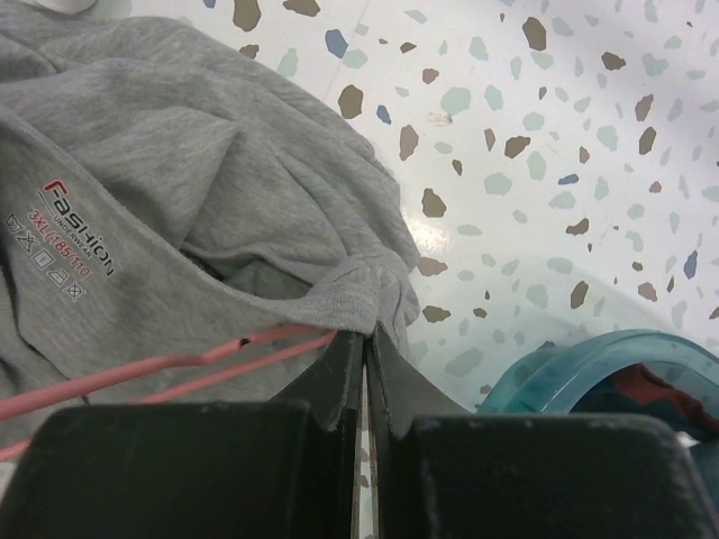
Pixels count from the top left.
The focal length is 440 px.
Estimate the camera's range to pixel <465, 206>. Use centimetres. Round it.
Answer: 28 cm.
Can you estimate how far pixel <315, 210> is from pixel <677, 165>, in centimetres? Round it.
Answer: 27 cm.
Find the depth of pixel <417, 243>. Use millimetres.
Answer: 275 mm.
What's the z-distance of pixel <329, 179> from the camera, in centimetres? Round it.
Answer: 24 cm.
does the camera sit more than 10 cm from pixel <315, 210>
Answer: Yep.
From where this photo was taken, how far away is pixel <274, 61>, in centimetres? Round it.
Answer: 24 cm.
